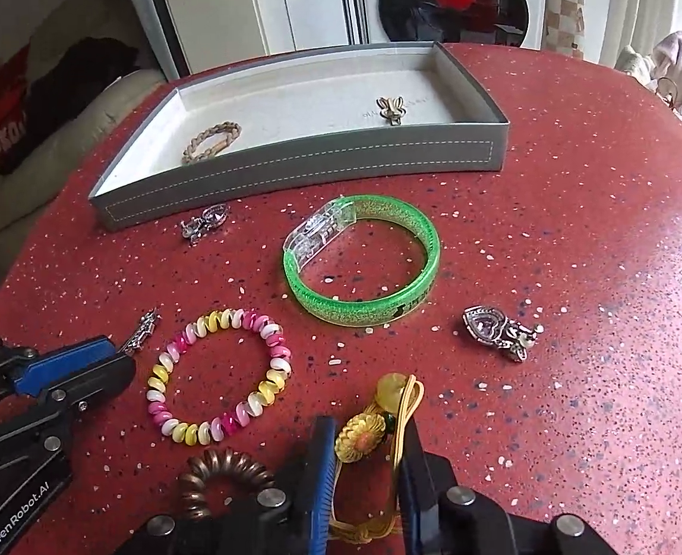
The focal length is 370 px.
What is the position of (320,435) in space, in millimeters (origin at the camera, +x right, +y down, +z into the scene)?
(-6, 44, 96)

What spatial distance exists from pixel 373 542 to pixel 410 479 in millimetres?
53

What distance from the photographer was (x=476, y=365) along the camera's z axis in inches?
5.55

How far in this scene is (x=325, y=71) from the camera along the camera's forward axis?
35.4 cm

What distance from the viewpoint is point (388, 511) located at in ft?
0.318

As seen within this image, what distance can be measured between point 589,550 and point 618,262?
0.175m

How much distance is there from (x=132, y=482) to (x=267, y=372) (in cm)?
8.5

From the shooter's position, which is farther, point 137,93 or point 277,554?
point 137,93

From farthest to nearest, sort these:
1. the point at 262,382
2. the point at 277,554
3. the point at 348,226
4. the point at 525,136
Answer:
the point at 525,136 > the point at 348,226 > the point at 262,382 > the point at 277,554

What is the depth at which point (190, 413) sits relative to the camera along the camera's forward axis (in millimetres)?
146

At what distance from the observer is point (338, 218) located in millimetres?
193

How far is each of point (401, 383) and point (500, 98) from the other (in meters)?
0.305

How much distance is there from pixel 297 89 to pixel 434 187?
0.219m

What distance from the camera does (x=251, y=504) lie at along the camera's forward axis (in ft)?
0.217

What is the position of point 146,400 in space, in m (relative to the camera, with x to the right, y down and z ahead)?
(-0.097, 0.056, 0.154)

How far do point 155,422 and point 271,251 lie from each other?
0.354 ft

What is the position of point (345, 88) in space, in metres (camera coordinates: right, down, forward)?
(0.002, -0.189, 0.329)

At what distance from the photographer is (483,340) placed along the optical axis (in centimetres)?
14.2

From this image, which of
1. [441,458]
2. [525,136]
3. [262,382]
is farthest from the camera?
[525,136]

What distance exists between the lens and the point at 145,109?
0.453 m

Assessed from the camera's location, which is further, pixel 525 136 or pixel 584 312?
pixel 525 136

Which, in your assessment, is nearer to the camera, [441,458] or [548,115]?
[441,458]

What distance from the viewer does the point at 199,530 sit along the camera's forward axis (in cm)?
6.1
